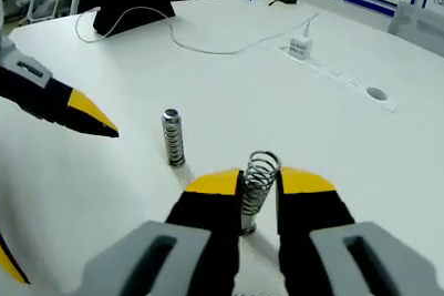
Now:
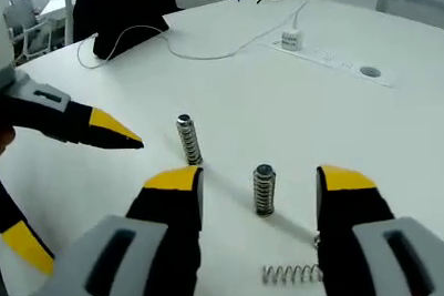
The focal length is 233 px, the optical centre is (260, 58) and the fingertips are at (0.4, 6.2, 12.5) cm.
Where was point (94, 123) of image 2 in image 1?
[72, 105]
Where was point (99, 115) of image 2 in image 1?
[78, 97]
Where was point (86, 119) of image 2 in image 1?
[65, 99]
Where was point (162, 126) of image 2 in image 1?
[146, 118]
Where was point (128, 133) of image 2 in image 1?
[105, 120]
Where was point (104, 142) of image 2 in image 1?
[79, 126]
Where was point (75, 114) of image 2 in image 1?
[55, 93]
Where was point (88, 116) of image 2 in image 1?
[67, 97]
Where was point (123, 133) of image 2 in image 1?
[100, 119]
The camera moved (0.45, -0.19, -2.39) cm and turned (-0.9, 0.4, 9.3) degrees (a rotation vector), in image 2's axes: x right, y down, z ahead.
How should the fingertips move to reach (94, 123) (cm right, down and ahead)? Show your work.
In image 1: (72, 105)
Lens distortion: too large to triangulate
Depth by eye ~ 13.7 cm
Right of the camera ~ -12.4 cm
Down from the camera ~ 4.8 cm
Offset = (right, down, depth) - fingertips = (-12.4, 4.8, 13.7) - (0.4, 6.2, 12.5) = (-12.8, -1.4, 1.2) cm
Is that point where the fingertips would close? no
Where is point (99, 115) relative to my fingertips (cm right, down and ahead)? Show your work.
In image 1: (78, 97)
Lens distortion: too large to triangulate
Depth by eye ~ 14.5 cm
Right of the camera ~ -12.5 cm
Down from the camera ~ 4.4 cm
Offset = (right, down, depth) - fingertips = (-12.5, 4.4, 14.5) - (0.4, 6.2, 12.5) = (-12.9, -1.8, 2.0) cm
Is that point where the fingertips would close? no
